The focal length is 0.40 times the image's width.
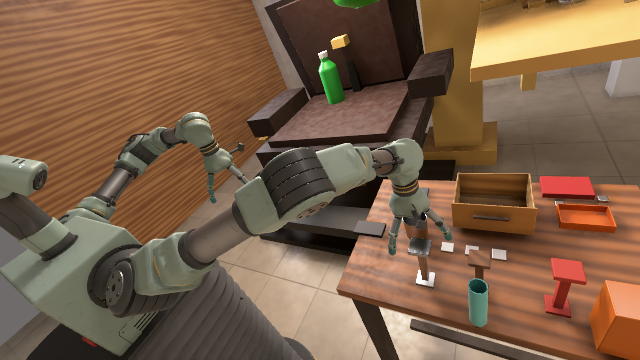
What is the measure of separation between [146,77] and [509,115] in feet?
11.39

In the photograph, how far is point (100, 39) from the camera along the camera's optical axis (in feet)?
7.46

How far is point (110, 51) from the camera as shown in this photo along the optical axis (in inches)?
91.97

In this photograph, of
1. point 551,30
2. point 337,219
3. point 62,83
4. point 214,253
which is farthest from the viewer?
point 62,83

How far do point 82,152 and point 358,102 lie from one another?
226.3 cm

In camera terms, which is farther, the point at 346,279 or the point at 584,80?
the point at 584,80

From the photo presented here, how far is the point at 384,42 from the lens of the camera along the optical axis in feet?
6.09

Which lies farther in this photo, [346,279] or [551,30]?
[551,30]

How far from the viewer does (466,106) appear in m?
1.96

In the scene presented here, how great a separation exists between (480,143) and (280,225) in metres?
2.16

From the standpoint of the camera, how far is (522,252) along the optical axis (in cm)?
67.6

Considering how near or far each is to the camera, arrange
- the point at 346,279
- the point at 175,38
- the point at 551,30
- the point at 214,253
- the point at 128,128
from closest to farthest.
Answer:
1. the point at 214,253
2. the point at 346,279
3. the point at 551,30
4. the point at 128,128
5. the point at 175,38

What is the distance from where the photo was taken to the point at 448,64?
5.086 ft

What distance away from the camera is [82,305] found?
0.49 metres

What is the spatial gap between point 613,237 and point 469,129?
1.59 metres

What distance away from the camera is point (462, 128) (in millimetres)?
2078

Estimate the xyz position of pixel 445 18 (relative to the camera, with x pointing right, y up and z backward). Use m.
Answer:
(0.788, 1.015, -1.685)

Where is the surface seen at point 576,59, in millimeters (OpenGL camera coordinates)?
(763, 359, -798)

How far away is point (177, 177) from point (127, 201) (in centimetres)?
51.7

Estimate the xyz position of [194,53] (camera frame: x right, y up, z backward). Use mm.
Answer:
(-1401, 1412, -2995)

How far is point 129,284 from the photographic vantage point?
0.45 metres

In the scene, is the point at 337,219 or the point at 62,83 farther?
the point at 62,83

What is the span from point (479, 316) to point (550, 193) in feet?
1.50
